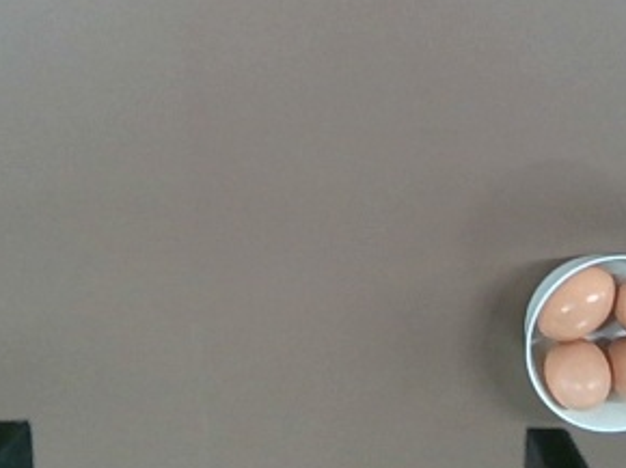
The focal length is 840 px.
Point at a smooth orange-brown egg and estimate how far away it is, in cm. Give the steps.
Position in the image: (579, 305)
Edge pixels: (544, 335), (612, 278)
Apparent size = √((612 - 544)² + (335 - 278)²) = 89 px
True size ≈ 5.8 cm
Distance = focal length · true size / apparent size = 840 · 5.8 / 89 = 54.7 cm
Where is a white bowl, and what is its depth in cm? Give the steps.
Position in the image: (618, 417)
Edge pixels: (616, 255), (616, 432)
Apparent size = 432 - 255 = 177 px
True size ≈ 11.5 cm
Distance = focal length · true size / apparent size = 840 · 11.5 / 177 = 54.6 cm
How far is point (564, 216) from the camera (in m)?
0.568
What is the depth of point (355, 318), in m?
0.570
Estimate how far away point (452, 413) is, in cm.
58.2
